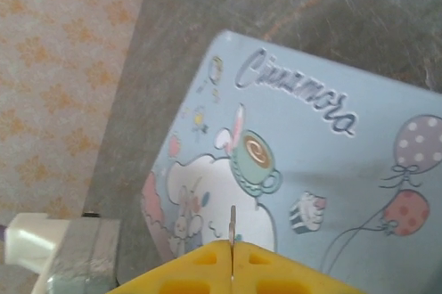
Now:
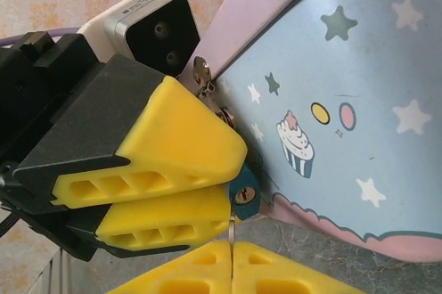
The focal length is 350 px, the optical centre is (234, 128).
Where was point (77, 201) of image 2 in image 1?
out of view
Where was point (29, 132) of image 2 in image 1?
out of view
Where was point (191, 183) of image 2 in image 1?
out of view
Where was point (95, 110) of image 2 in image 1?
out of view
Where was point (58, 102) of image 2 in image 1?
out of view
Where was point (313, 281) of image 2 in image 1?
on the gripper
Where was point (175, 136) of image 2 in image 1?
out of view
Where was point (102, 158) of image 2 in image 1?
out of view
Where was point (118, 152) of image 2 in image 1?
out of view
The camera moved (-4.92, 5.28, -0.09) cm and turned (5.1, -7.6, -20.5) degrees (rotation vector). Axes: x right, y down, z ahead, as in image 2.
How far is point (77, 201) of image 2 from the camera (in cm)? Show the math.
In image 1: out of view, so can't triangulate
Depth by eye ≈ 11.6 cm
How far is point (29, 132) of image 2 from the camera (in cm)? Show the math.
In image 1: out of view, so can't triangulate
Depth by eye ≈ 13.2 cm
